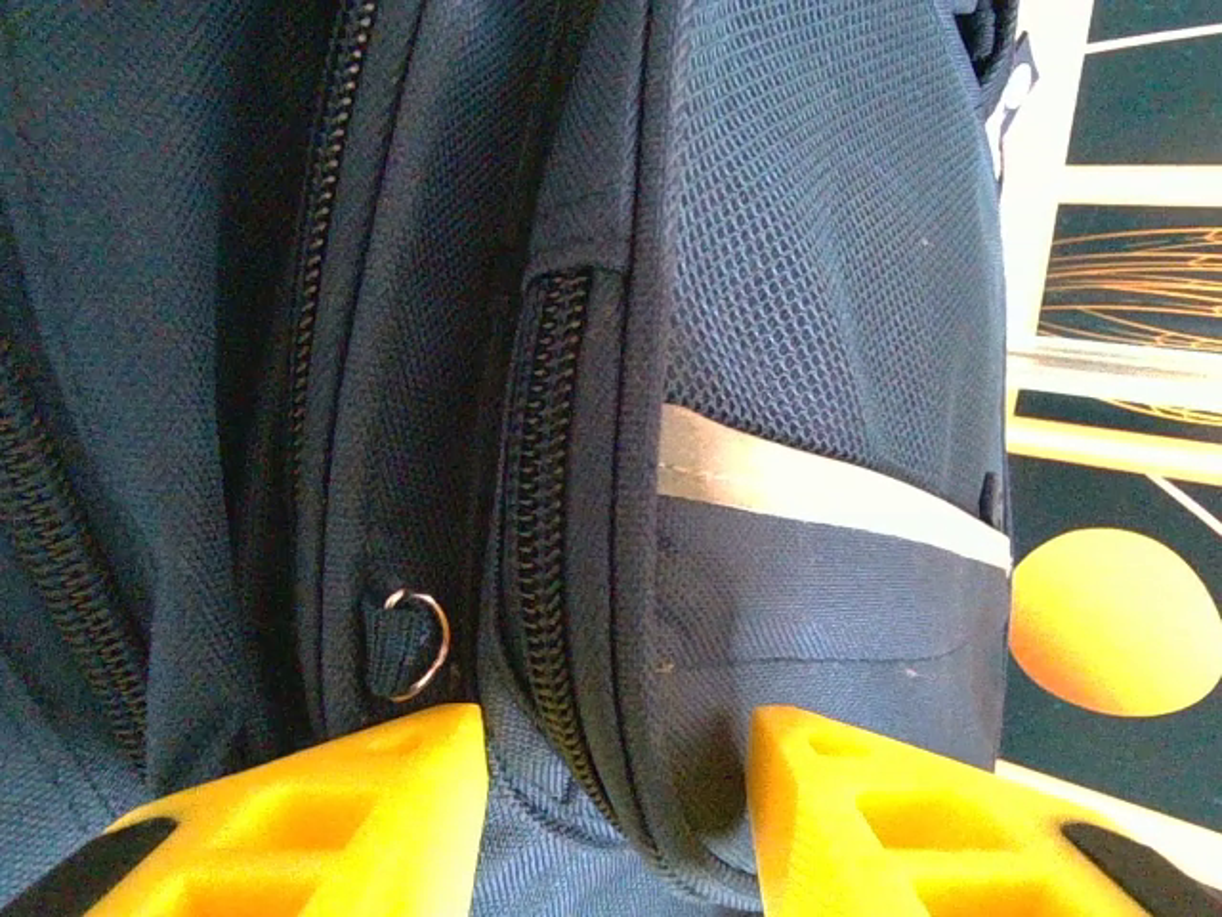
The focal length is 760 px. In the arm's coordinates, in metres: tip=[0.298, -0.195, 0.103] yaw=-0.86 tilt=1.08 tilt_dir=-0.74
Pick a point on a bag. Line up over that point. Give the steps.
Bag: at (646, 472)
Spot straight below the gripper: (618, 738)
Error right in the image ≈ 0.006 m
Error up in the image ≈ 0.033 m
Image right, in the arm's axes = (cos(yaw), sin(yaw)) = (cos(-0.86), sin(-0.86)) = (0.652, -0.758)
Image up, in the arm's axes = (-sin(yaw), cos(yaw)) = (0.758, 0.652)
Move = error right * image right + error up * image up = 0.006 * (0.652, -0.758) + 0.033 * (0.758, 0.652) = (0.029, 0.017) m
Target = tip + move = (0.298, -0.195) + (0.029, 0.017) = (0.327, -0.178) m
Length of the move = sqrt(0.029^2 + 0.017^2) = 0.034 m
Already lined up (within 0.02 m)? 0.034 >= 0.02, so no
